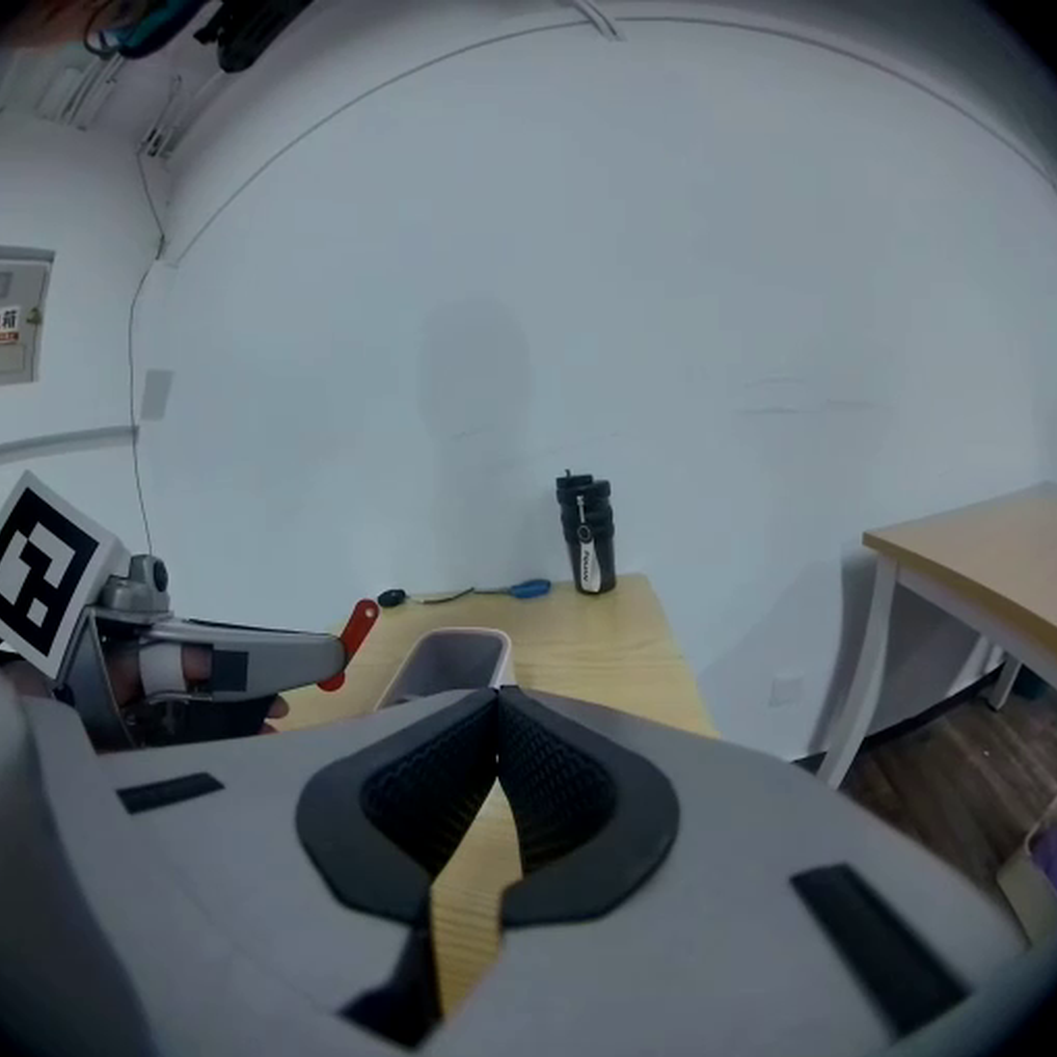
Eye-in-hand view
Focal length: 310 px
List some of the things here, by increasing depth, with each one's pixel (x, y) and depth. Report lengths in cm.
1. grey plastic container: [441, 661]; 27.7 cm
2. wooden table: [617, 651]; 33.6 cm
3. black water bottle: [586, 518]; 44.8 cm

